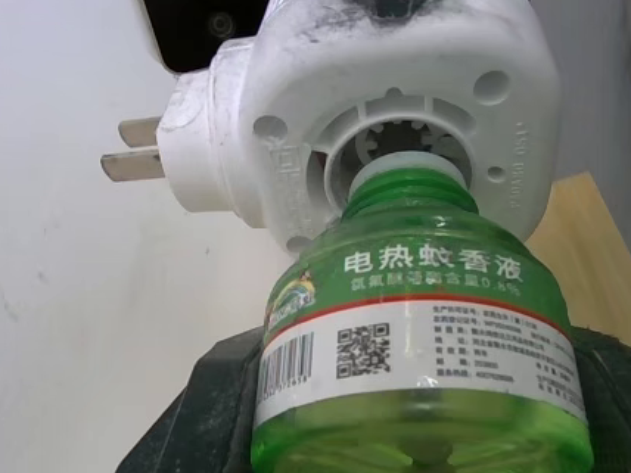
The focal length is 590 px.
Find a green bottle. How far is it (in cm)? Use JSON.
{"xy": [419, 394], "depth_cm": 5.8}
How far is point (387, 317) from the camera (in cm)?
6.3
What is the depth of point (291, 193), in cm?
10.3
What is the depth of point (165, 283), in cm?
39.7
